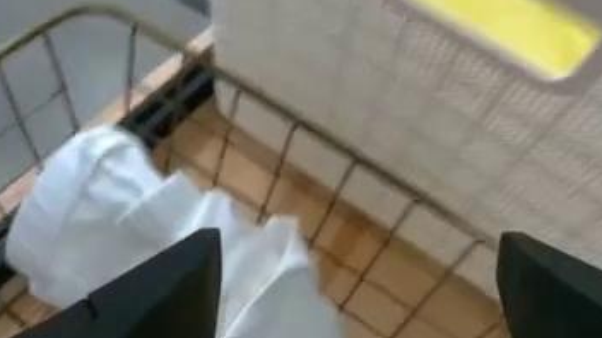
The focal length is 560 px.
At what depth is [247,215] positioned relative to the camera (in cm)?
34.6

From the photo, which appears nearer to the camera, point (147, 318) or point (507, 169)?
point (147, 318)

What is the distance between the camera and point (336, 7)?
244mm

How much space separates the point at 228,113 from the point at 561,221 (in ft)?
0.72

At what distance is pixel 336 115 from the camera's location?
292 mm

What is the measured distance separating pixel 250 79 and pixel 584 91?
0.576 ft

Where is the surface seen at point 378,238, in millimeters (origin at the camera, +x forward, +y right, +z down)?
(347, 49, 43)

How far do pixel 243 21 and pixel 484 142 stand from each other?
5.29 inches

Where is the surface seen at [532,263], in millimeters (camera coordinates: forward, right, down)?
(89, 38, 15)

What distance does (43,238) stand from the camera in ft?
0.77

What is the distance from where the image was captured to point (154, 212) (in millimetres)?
230

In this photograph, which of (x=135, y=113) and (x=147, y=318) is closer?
(x=147, y=318)

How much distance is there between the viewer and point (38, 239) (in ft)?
0.77

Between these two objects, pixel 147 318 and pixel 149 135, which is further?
pixel 149 135

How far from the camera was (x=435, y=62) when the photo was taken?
23.2cm

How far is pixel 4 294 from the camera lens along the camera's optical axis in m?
0.29

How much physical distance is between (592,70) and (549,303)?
0.14 metres
